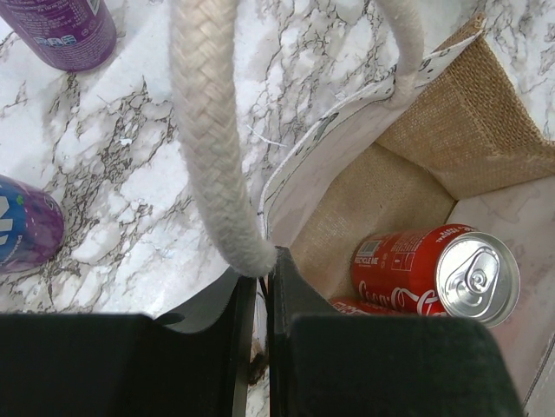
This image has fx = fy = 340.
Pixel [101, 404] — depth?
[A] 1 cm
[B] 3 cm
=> B
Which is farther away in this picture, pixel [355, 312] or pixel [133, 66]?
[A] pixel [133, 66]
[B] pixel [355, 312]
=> A
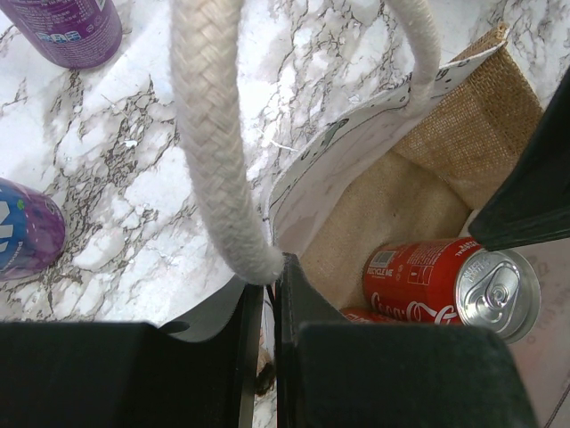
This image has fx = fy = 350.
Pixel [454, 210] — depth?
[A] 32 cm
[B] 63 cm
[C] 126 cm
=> A
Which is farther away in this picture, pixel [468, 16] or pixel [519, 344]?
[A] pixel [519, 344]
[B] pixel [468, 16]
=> B
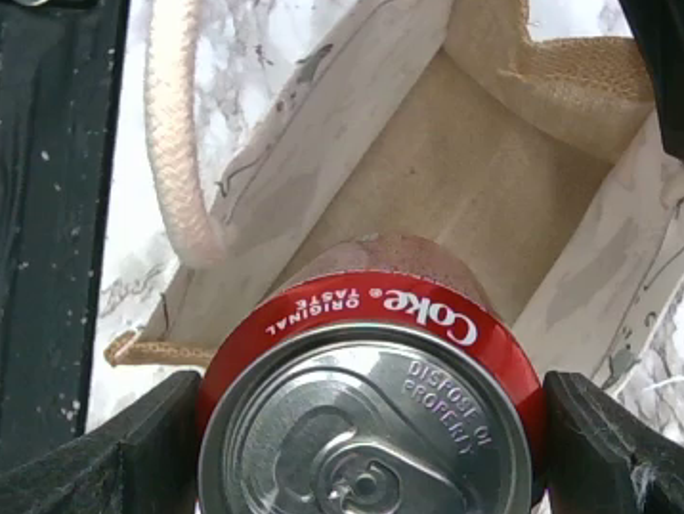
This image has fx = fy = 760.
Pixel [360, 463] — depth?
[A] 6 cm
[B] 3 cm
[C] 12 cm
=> C
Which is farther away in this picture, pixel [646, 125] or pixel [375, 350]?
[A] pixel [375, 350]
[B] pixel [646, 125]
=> B
